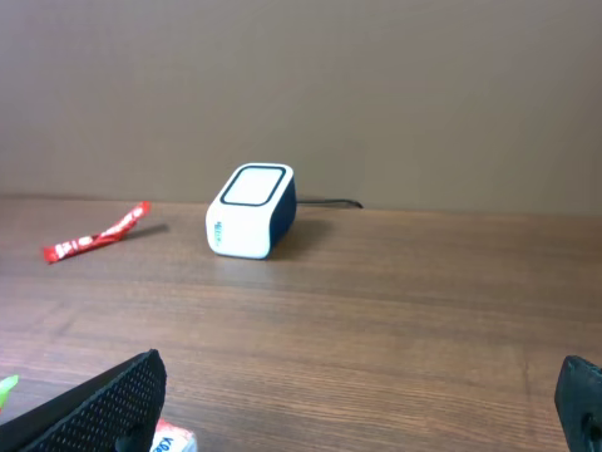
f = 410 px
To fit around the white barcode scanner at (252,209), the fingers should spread 11.2 cm.
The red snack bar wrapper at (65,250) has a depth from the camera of 54.8 cm.
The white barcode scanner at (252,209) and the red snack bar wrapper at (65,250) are 27.8 cm apart.
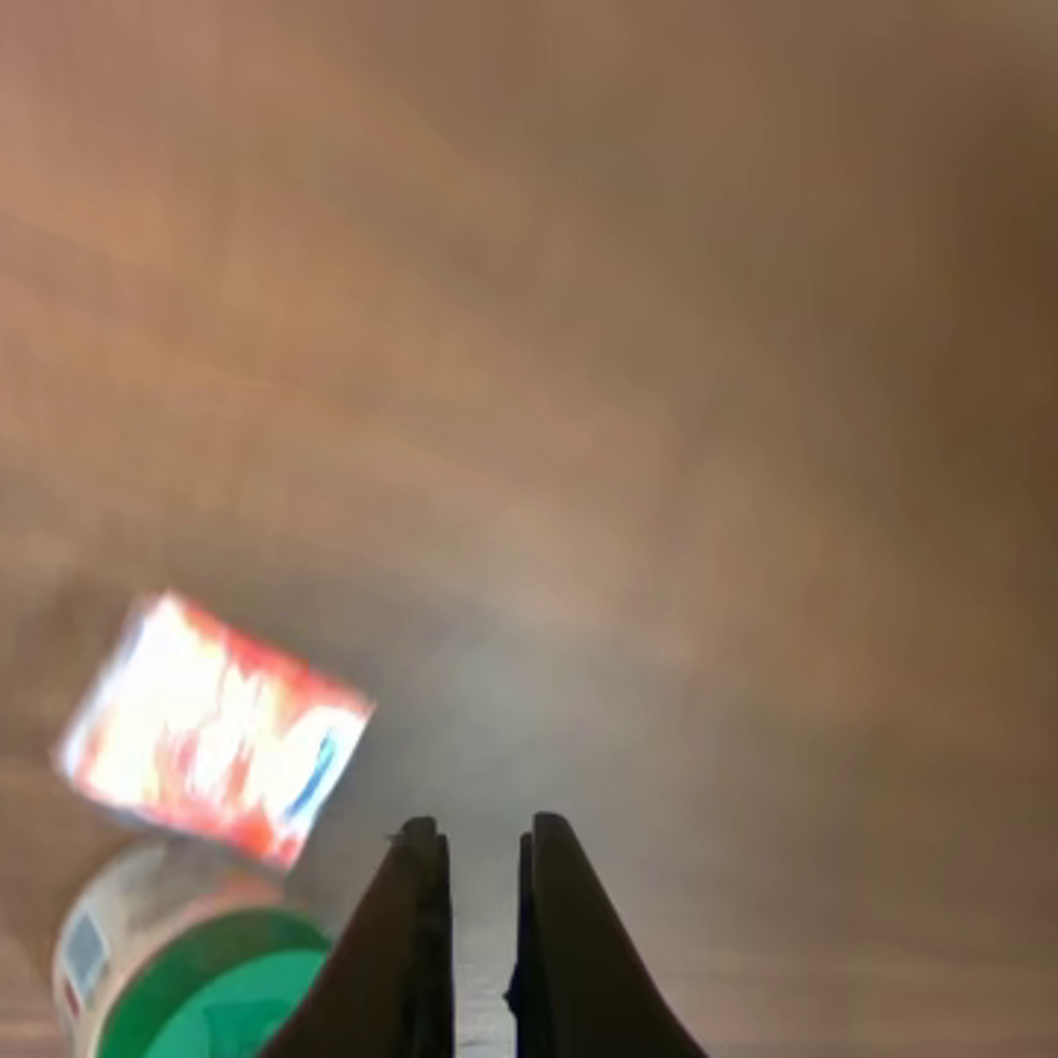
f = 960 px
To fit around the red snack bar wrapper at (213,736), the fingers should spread 7.5 cm.
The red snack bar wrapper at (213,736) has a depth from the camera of 26.8 cm.
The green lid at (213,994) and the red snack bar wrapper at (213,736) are 7.6 cm apart.
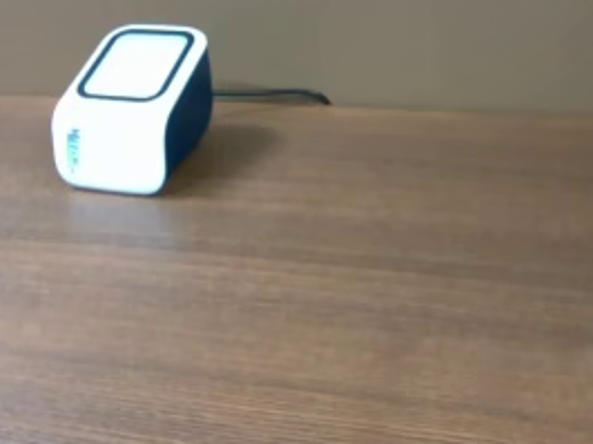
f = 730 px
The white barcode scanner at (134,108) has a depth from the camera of 50.0 cm.
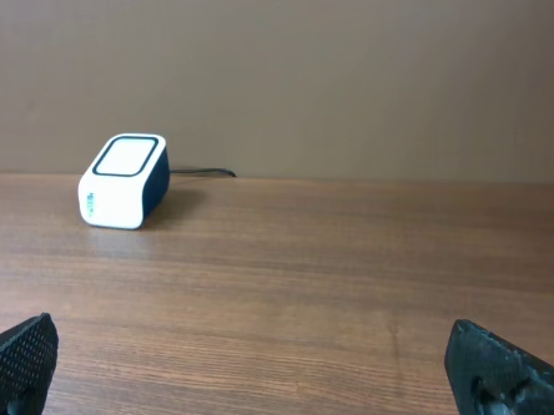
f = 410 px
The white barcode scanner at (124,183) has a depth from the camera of 49.4 cm.
